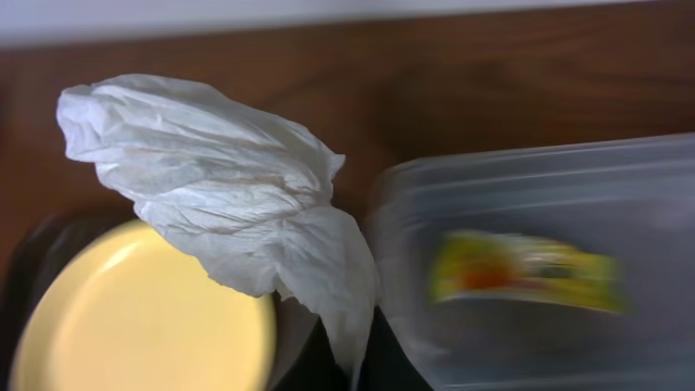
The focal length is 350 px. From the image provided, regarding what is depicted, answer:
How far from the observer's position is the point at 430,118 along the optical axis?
1.094 feet

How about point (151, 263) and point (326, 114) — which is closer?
point (151, 263)

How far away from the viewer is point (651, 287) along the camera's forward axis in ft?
0.90

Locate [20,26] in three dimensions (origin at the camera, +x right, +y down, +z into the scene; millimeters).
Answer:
(-344, -178, 372)

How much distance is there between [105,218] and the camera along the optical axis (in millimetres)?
309

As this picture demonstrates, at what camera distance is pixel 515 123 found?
1.079 feet

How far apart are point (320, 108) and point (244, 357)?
0.744 feet

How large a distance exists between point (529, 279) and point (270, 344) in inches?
7.68

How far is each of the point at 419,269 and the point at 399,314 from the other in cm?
3.7

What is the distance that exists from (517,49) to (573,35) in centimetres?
6.3

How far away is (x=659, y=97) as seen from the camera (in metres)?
0.33

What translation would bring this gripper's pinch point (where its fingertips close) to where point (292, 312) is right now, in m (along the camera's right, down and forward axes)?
(-0.041, 0.059, 0.184)

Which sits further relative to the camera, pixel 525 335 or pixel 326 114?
pixel 326 114

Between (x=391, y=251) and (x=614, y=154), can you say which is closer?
(x=391, y=251)

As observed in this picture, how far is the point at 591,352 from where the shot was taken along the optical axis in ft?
0.85

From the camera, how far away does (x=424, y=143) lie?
325 mm

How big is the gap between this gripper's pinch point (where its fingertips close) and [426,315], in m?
0.19

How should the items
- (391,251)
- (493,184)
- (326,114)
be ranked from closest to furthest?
1. (391,251)
2. (493,184)
3. (326,114)

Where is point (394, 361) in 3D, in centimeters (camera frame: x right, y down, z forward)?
(0.9, 2.9, 6.0)

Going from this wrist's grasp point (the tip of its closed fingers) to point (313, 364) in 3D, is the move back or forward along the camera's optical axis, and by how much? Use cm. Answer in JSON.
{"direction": "back", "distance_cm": 3.5}

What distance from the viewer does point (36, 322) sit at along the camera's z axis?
0.27m

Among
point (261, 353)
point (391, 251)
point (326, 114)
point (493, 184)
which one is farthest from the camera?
point (326, 114)

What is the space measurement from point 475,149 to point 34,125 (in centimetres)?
42.9

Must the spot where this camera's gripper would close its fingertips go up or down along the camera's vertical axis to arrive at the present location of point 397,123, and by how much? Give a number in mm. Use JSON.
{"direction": "up", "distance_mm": 101}

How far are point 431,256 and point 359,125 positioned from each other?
0.455 ft

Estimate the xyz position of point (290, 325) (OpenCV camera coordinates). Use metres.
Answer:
(-0.042, 0.103, 0.276)

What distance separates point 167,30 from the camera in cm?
37.9
